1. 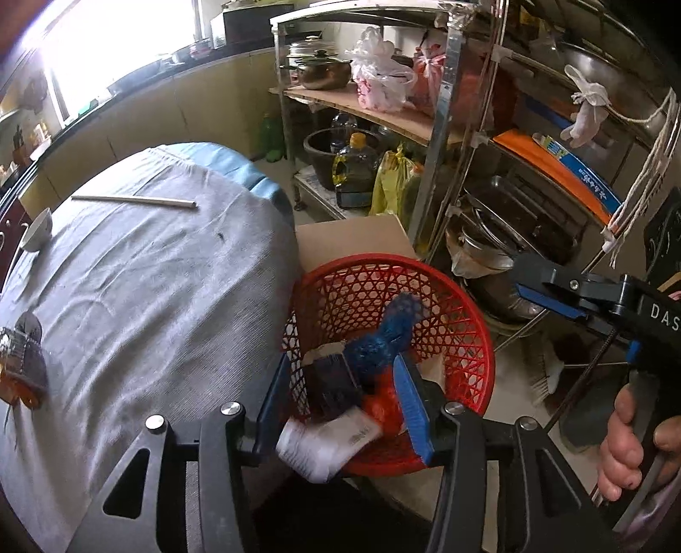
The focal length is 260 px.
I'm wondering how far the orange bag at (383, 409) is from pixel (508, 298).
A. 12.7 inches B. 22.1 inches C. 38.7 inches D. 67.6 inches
B.
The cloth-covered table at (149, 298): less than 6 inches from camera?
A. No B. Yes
A.
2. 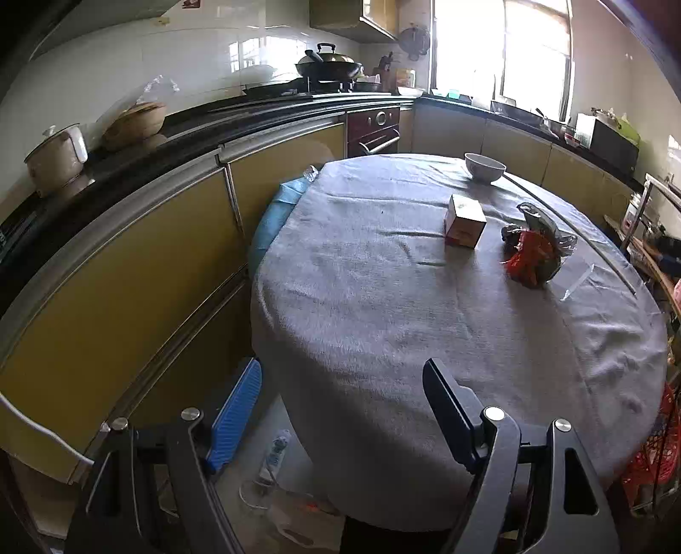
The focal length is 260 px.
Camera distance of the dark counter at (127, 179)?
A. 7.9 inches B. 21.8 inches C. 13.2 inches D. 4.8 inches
A.
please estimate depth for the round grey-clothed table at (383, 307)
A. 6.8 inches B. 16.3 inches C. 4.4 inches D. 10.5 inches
D.
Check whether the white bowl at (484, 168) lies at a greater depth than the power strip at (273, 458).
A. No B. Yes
A.
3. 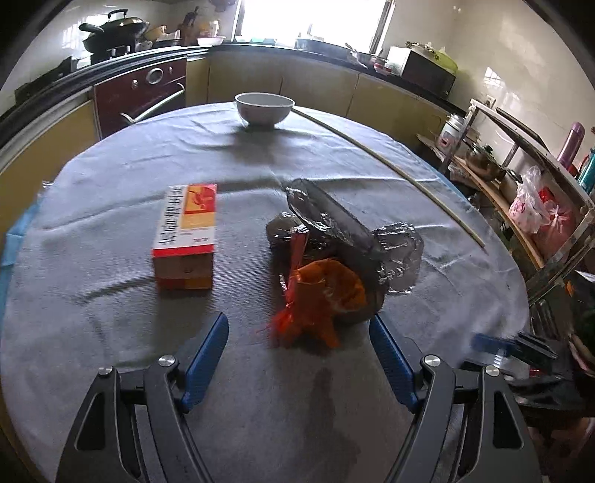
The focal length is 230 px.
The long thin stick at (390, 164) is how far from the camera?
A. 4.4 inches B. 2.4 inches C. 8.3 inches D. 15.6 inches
D.
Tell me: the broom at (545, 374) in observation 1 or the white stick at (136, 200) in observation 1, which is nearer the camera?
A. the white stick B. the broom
A.
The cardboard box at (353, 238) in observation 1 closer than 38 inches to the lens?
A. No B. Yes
B.
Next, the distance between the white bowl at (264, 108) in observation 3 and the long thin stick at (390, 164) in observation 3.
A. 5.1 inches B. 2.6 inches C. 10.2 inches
C.
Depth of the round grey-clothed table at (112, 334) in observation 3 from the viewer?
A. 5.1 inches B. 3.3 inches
A.
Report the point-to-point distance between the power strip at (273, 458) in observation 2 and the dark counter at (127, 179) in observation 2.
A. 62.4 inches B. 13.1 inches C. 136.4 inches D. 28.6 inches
D.
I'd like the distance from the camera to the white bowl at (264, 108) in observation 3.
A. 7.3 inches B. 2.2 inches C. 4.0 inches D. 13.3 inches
D.
